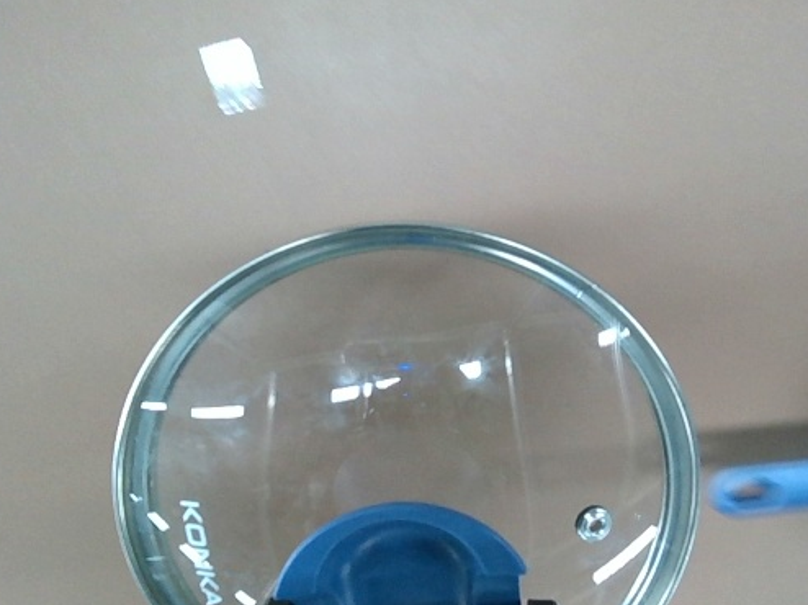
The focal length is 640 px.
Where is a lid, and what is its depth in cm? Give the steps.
Location: (241, 424)
Endpoints: (117, 443), (694, 447)
Span in the image = √((694 − 117)² + (447 − 443)²) = 577 px
Actual span ≈ 17.7 cm
Distance from the camera = focal length × actual span ÷ span in the image = 640 × 17.7 ÷ 577 = 19.6 cm
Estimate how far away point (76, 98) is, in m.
0.34
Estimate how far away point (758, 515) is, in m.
0.47
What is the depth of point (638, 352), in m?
0.20
